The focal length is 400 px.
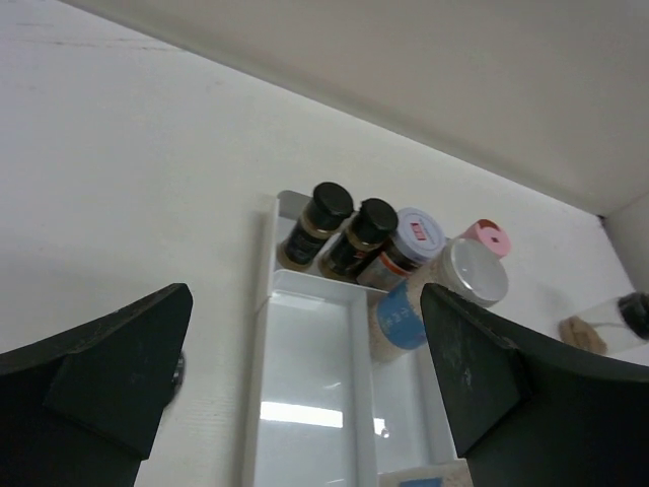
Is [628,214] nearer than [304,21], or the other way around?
[304,21]

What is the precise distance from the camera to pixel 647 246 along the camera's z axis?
77.7cm

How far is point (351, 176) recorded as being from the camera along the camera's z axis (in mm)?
555

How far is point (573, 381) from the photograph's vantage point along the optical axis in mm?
60

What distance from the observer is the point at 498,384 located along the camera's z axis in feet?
0.281

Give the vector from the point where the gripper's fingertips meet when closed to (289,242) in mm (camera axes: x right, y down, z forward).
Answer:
(-23, -23, 255)

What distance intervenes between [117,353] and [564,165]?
0.852 m

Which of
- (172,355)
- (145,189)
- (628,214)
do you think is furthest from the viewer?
(628,214)

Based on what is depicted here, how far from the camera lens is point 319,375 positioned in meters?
0.372

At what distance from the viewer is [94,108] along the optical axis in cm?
43.7

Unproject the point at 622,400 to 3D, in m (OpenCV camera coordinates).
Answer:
(0.039, 0.020, 0.051)

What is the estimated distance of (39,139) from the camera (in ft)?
1.272

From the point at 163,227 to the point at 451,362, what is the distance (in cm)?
34.0

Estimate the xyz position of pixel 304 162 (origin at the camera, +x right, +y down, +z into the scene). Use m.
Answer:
(-0.017, -0.115, 0.530)

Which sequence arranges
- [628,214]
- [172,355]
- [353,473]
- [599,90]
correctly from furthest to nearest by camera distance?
1. [628,214]
2. [599,90]
3. [353,473]
4. [172,355]

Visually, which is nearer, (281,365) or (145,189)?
(281,365)

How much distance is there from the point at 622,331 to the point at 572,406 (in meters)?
0.555

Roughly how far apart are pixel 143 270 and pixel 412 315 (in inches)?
9.63

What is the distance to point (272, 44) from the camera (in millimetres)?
582

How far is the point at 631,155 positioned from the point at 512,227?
293 millimetres

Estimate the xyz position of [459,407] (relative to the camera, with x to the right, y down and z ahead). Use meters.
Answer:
(0.040, 0.044, 0.109)

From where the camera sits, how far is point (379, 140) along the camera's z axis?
635mm

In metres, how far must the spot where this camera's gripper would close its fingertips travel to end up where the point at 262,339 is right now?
0.209

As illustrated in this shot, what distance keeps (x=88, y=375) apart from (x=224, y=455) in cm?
25.8

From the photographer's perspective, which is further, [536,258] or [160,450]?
[536,258]

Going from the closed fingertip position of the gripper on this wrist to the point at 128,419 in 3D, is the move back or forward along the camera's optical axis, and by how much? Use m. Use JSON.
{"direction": "back", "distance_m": 0.046}

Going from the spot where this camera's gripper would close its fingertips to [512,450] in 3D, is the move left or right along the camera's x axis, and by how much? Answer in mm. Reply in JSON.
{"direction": "right", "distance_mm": 45}
